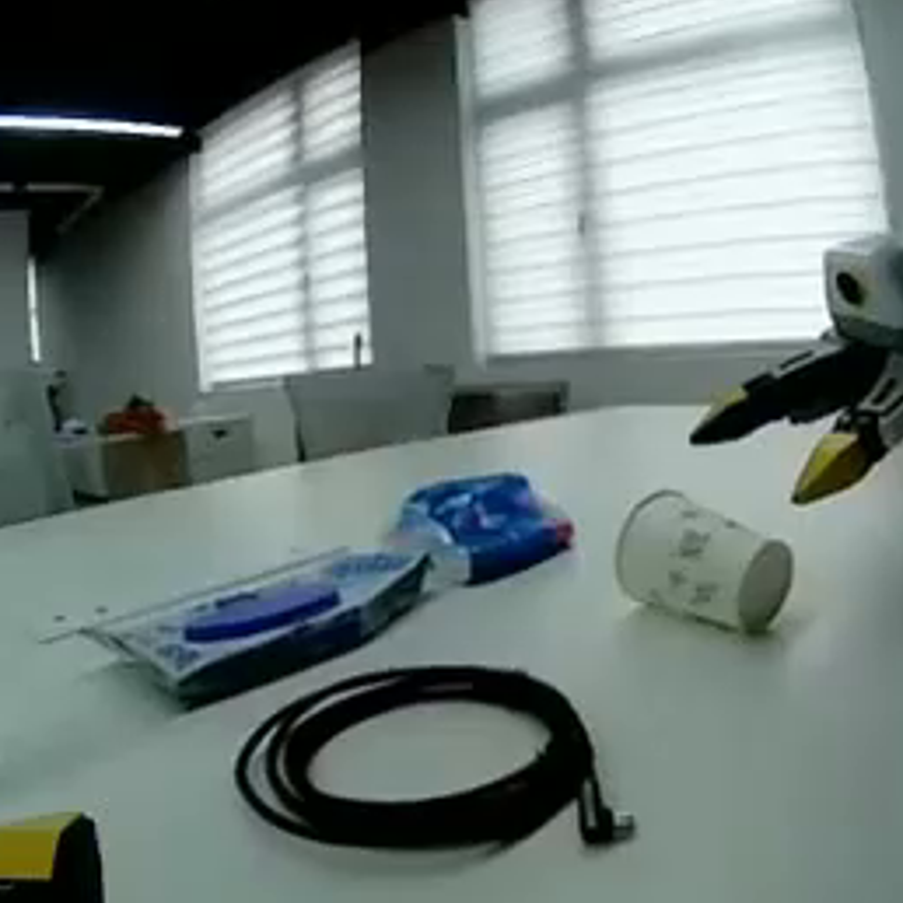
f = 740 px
Operator: Sanity check: how long is the cup near (701, 565) really? Tell me briefly.
Robot: Around 99 millimeters, longest side.
Operator: How wide does the cup near (701, 565) measure? Answer in a sentence.
Robot: It's about 59 millimeters across.
